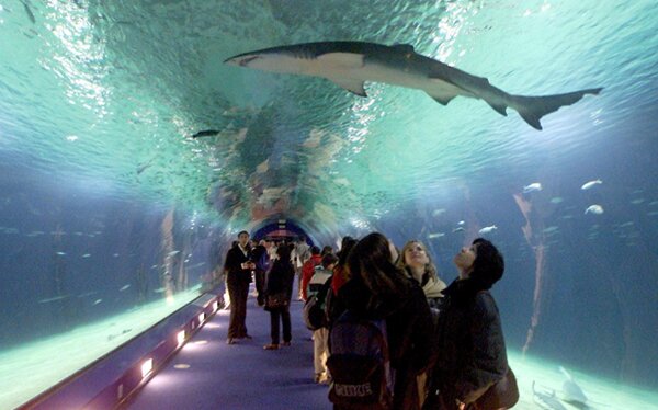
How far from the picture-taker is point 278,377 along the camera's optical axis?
5555mm

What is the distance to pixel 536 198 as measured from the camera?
2812cm

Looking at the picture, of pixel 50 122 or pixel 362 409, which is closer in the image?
pixel 362 409

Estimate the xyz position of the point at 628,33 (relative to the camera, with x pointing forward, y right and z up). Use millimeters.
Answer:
(5305, 4121, 2358)

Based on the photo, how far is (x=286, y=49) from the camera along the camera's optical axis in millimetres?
2984

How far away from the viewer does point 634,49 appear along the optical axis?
5930mm

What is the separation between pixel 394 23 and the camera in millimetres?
4484

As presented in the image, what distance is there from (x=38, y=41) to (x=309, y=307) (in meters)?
4.71

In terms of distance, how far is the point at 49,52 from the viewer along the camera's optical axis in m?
5.02

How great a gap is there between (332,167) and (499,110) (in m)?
8.63

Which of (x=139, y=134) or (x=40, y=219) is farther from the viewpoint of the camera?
(x=40, y=219)

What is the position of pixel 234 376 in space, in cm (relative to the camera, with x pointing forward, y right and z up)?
(558, -137, -248)

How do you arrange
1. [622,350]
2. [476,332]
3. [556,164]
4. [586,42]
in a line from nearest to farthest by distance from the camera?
[476,332] → [586,42] → [556,164] → [622,350]

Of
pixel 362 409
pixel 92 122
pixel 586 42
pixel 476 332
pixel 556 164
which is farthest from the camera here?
pixel 556 164

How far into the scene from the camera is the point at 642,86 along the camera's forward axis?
774 centimetres

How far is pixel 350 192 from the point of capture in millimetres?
15719

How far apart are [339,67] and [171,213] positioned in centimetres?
1437

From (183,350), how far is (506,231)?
5160 cm

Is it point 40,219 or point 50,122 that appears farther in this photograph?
point 40,219

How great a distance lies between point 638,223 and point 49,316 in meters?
50.9

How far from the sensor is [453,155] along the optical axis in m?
12.4

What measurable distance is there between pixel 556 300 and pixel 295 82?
57783 mm

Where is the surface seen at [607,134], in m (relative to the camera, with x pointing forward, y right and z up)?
(12.12, 8.73, 2.22)
